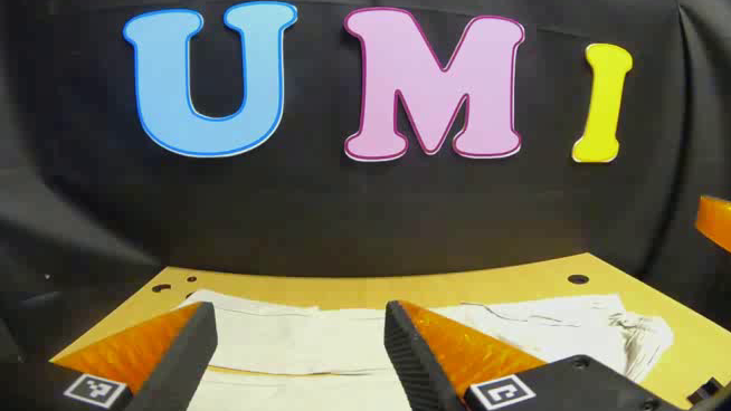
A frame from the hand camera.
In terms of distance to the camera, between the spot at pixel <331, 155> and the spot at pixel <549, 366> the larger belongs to the spot at pixel <331, 155>.
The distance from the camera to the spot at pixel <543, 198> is 72.3cm.
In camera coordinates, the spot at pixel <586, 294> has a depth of 67.6cm.
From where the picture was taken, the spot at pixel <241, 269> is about 77.2cm away.
